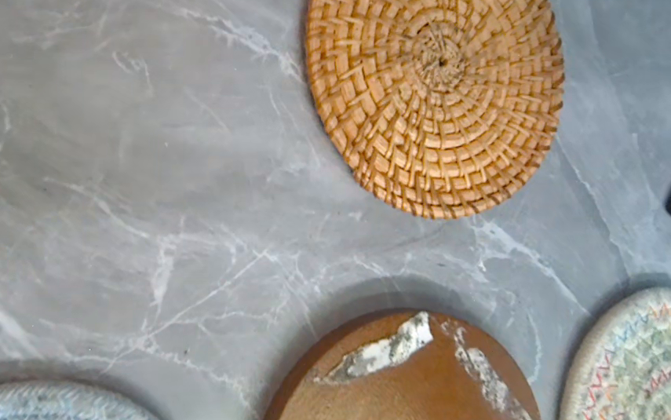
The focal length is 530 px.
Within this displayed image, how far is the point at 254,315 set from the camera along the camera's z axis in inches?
6.71

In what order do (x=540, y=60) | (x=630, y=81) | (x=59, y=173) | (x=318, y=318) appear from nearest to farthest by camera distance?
(x=59, y=173) < (x=318, y=318) < (x=540, y=60) < (x=630, y=81)

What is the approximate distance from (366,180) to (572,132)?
99 millimetres

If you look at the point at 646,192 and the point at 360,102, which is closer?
the point at 360,102

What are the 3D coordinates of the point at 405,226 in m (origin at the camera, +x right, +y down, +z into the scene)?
(0.024, 0.006, 0.194)

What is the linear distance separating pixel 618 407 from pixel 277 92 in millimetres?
178

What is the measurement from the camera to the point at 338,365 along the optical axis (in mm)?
168

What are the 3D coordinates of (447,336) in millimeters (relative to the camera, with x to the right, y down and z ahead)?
(37, 41, 184)

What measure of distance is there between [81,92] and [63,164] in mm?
21

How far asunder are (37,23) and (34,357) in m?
0.091

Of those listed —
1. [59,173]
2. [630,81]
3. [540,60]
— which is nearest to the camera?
[59,173]

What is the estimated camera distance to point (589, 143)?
0.229m

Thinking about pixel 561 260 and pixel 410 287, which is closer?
pixel 410 287

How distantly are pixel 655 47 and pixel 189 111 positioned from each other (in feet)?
0.675

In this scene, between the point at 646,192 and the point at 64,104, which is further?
the point at 646,192

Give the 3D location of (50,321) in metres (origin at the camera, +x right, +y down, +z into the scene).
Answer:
(-0.084, 0.031, 0.147)

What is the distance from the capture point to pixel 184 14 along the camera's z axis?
166mm

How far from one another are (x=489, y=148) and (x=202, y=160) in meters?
0.106

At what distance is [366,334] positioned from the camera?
0.173 meters

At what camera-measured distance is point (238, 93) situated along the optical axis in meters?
0.172

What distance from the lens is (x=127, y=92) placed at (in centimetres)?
15.8

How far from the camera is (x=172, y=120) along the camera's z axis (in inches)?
6.42

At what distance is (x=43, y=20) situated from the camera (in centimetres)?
15.0
